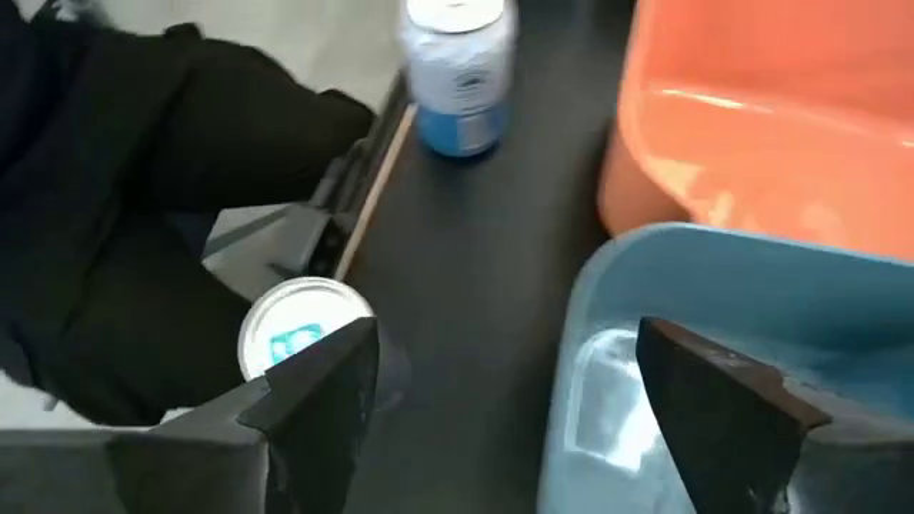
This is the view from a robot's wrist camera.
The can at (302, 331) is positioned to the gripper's left.
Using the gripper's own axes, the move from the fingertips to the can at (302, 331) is 2.9 inches to the left, 1.3 inches down and 2.4 inches forward.
